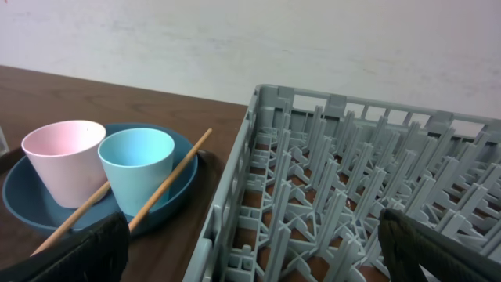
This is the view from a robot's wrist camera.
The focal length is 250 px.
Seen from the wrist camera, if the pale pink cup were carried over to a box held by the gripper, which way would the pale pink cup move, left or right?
right

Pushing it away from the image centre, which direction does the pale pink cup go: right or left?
left

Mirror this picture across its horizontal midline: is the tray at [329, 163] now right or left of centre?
right

